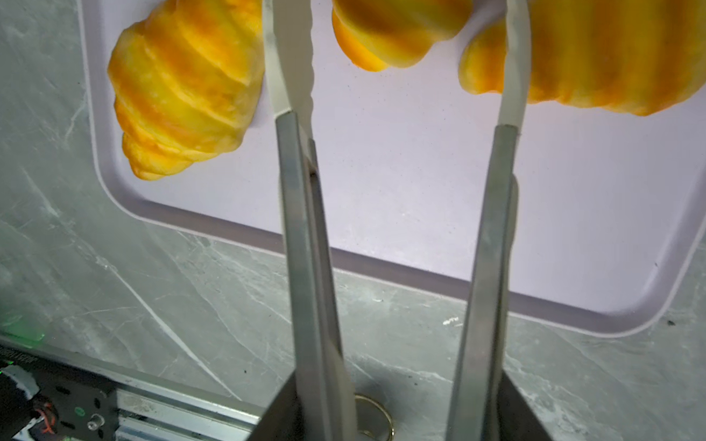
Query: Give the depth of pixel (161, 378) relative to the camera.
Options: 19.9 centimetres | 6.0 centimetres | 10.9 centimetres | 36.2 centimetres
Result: 36.2 centimetres
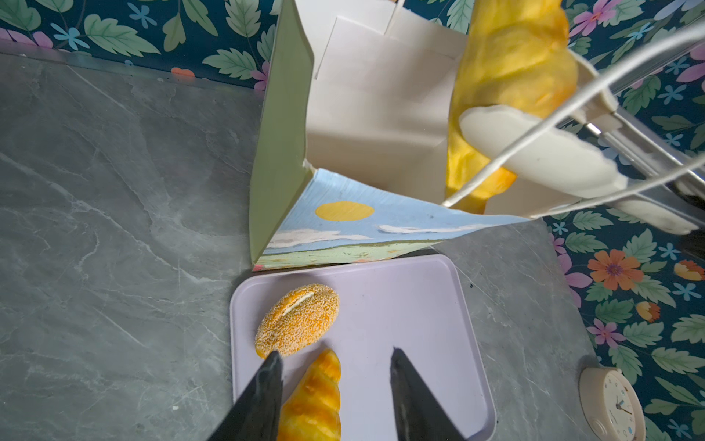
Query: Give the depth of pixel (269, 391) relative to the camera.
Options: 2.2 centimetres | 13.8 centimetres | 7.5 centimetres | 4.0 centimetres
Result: 7.5 centimetres
